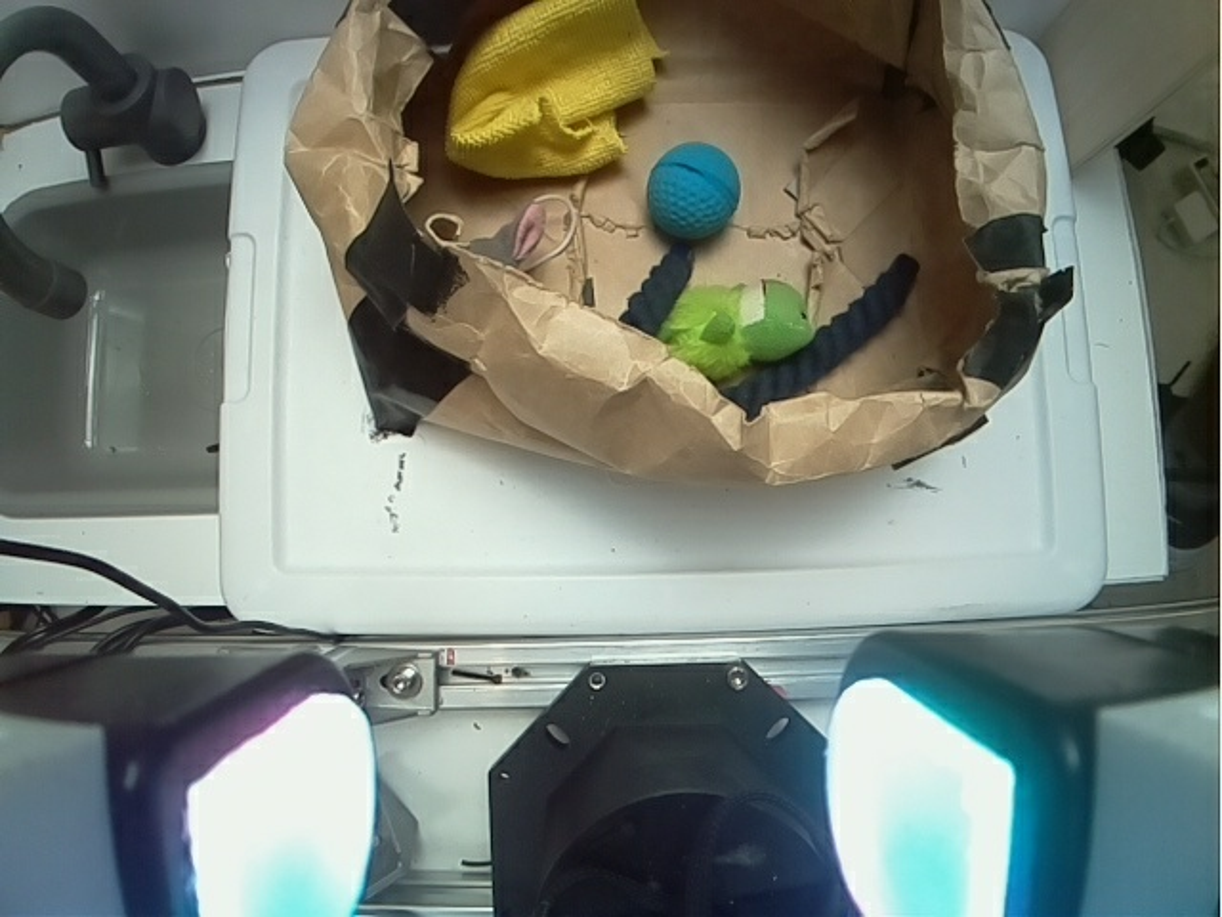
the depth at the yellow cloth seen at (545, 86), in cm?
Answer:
Roughly 27.9 cm.
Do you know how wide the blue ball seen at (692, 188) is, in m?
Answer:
0.040 m wide.
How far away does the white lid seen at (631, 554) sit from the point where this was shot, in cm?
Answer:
Maybe 28.5 cm.
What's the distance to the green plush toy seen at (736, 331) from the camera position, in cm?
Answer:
It's roughly 26.3 cm from the lens.
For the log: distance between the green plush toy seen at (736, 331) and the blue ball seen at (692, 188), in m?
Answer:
Somewhere around 0.064 m.
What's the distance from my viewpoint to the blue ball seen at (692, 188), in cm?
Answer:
The camera is 26.5 cm from the blue ball seen at (692, 188).
